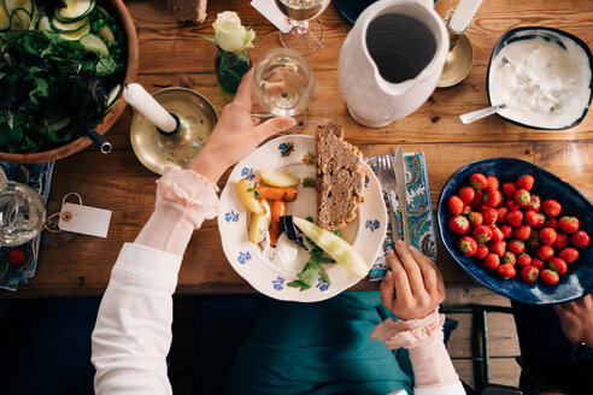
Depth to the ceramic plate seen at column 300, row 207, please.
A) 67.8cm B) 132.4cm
A
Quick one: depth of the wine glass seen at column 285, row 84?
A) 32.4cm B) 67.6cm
B
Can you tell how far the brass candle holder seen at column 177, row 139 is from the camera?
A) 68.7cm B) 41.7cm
A
